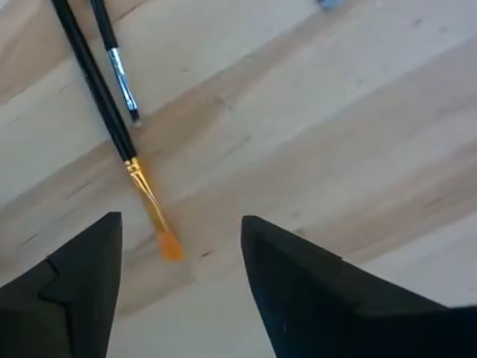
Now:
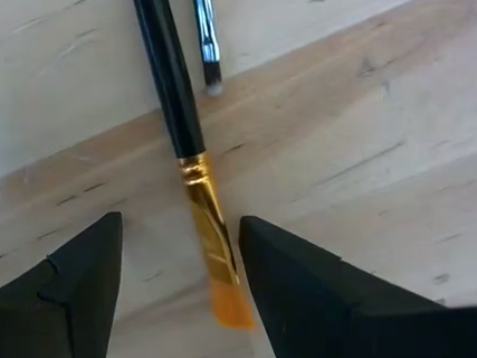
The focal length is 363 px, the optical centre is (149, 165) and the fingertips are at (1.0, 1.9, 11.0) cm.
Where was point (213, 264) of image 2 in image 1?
[156, 222]
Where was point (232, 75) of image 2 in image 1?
[146, 115]
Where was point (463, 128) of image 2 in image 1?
[280, 125]
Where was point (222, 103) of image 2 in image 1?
[143, 130]
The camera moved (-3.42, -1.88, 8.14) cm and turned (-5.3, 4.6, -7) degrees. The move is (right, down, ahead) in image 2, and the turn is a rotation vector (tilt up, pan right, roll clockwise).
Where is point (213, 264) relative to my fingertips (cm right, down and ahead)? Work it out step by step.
In image 1: (156, 222)
Lens distortion: small
With the camera's turn undone = (156, 222) rotated by (5.3, -4.6, 7) degrees = (122, 187)
Shift in x = 122 − 213 = -91 px
Pixels from centre = 122 − 149 = -27 px
Depth = (focal length × move right − pixels from centre × move ahead) / shift = (363 × (-3.42) − (-27) × 8.14) / (-91) = (-1241.46 − (-219.78)) / (-91) = -1021.68 / (-91) = 11.2 cm
Right of the camera = (x − centre x) × depth / focal length = (213 − 149) × 11.2 / 363 = 2.0 cm
Down from the camera = (y − centre y) × depth / focal length = (264 − 165) × 11.2 / 363 = 3.1 cm
From the fingertips = (right, down, depth) − fingertips = (2.0, 3.1, 11.2) − (1.0, 1.9, 11.0) = (1.0, 1.2, 0.2) cm
If I closed now, would that point be between the fingertips? maybe
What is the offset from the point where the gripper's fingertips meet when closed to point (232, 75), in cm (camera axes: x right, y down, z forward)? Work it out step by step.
In image 1: (146, 115)
Lens distortion: small
With the camera's turn undone = (146, 115) rotated by (5.3, -4.6, 7) degrees = (125, 78)
Shift in x = 125 − 232 = -107 px
Pixels from centre = 125 − 149 = -24 px
Depth = (focal length × move right − pixels from centre × move ahead) / shift = (363 × (-3.42) − (-24) × 8.14) / (-107) = (-1241.46 − (-195.36)) / (-107) = -1046.1 / (-107) = 9.8 cm
Right of the camera = (x − centre x) × depth / focal length = (232 − 149) × 9.8 / 363 = 2.2 cm
Down from the camera = (y − centre y) × depth / focal length = (75 − 165) × 9.8 / 363 = -2.4 cm
From the fingertips = (right, down, depth) − fingertips = (2.2, -2.4, 9.8) − (1.0, 1.9, 11.0) = (1.2, -4.3, -1.2) cm
If I closed now, would that point be between the fingertips? no
